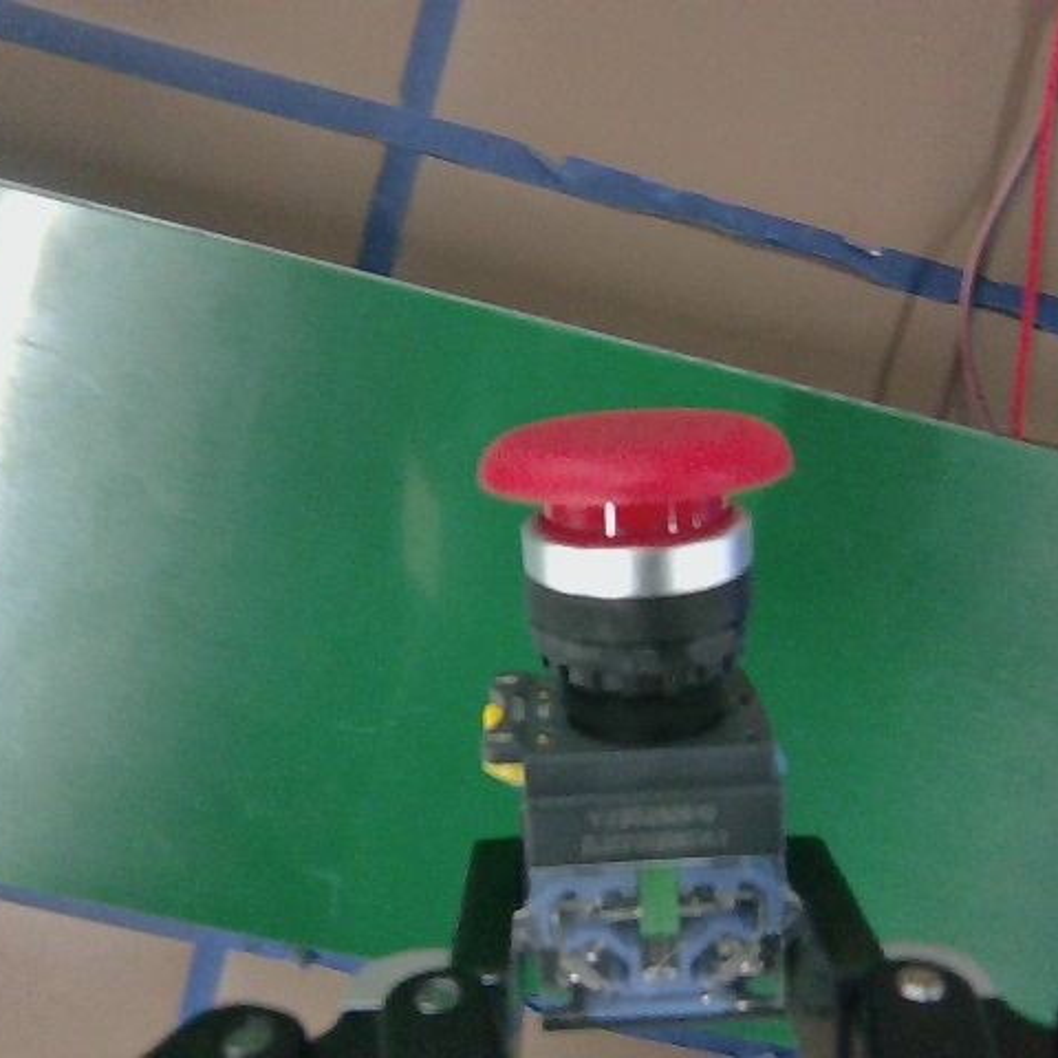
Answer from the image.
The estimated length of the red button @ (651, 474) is 3.9 centimetres.
